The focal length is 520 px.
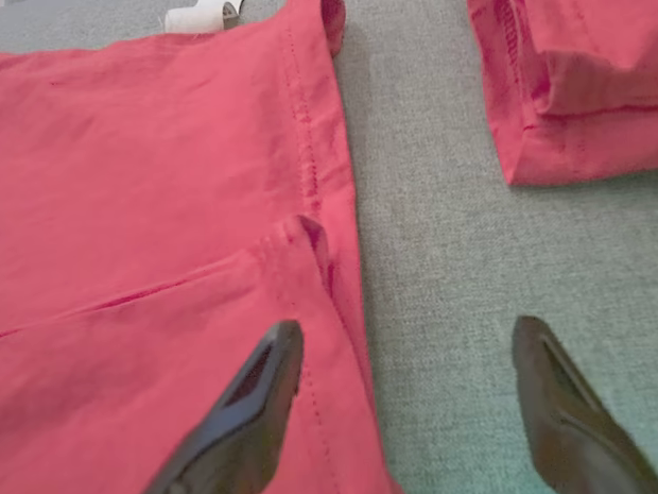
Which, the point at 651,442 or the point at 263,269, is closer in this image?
the point at 651,442

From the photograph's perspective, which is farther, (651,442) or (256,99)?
(256,99)

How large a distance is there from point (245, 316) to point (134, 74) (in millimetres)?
130

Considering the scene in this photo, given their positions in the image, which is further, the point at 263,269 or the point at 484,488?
the point at 263,269

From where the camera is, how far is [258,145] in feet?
0.578

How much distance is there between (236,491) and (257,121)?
0.132 meters

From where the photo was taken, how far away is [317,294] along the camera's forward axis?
0.441 feet

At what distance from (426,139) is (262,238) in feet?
0.214

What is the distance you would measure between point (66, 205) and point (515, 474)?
0.548ft

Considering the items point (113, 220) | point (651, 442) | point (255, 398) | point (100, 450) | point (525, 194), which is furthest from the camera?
point (113, 220)

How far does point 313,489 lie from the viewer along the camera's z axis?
0.112 meters

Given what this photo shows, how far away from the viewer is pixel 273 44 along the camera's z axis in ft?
0.656

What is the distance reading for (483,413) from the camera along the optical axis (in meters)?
0.119

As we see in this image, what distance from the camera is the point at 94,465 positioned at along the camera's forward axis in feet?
0.422

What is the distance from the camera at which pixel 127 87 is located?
0.220 m

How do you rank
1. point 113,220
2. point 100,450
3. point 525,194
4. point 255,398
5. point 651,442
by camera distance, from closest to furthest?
1. point 255,398
2. point 651,442
3. point 100,450
4. point 525,194
5. point 113,220

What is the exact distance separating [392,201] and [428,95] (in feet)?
0.169

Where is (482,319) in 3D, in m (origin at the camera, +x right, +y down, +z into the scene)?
(0.040, 0.019, 0.133)

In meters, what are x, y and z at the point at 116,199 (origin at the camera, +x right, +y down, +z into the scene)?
(-0.070, -0.015, 0.185)

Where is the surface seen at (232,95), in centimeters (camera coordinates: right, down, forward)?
(-3.3, -5.3, 19.4)

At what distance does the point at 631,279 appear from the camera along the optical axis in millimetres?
129

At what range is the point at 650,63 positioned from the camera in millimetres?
129

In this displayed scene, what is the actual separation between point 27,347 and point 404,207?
11.0cm
